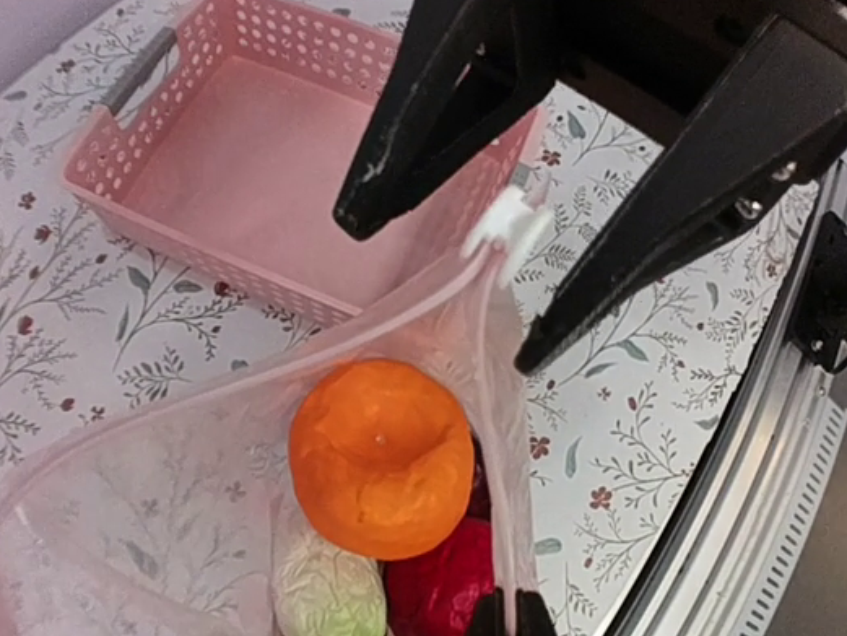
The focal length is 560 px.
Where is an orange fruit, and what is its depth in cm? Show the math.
Pixel: (379, 438)
Endpoints: (382, 360), (382, 560)
Apparent size = 560 - 360 = 200 px
Actual size ≈ 7.6 cm
Distance from the camera = focal length * actual size / apparent size = 560 * 7.6 / 200 = 21.3 cm
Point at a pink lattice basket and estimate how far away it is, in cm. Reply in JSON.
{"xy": [221, 176], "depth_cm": 37.9}
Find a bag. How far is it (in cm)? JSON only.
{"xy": [134, 527], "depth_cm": 29.3}
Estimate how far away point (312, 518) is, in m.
0.190
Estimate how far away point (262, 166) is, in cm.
39.1
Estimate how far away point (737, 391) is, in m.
0.468
